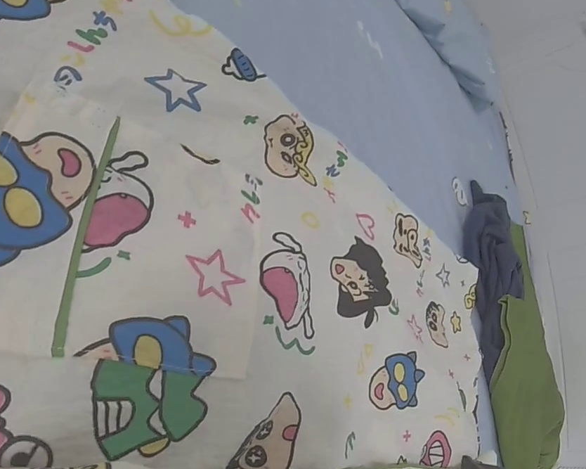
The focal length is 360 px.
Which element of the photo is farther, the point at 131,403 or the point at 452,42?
the point at 452,42

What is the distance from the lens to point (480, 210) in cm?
46.2

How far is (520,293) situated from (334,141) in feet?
1.083

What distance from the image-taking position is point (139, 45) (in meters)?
0.151

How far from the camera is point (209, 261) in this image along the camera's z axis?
0.152 metres

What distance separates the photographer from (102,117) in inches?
5.23

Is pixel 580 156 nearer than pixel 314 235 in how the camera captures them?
No

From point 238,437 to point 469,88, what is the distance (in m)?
0.822

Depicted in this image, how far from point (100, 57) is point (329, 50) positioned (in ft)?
0.721

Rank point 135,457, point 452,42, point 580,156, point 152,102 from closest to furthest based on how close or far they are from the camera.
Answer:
point 135,457 → point 152,102 → point 452,42 → point 580,156

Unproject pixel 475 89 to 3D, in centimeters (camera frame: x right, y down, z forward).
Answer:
(38.9, -32.2, 72.5)

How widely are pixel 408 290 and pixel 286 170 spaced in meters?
0.142

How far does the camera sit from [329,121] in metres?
0.267

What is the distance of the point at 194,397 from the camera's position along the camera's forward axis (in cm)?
12.5

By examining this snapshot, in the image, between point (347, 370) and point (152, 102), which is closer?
point (152, 102)

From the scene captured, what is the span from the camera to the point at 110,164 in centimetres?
13.3

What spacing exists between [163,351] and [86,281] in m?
0.037

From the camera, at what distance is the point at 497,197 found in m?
0.514

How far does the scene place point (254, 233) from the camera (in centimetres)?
17.4

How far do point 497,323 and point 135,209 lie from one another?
399 mm

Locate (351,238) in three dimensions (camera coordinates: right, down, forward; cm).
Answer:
(3.7, 0.2, 22.8)

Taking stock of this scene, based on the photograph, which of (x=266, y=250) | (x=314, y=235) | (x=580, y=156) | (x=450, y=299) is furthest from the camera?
(x=580, y=156)

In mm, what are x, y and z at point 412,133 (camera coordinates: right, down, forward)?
(133, -115, 397)
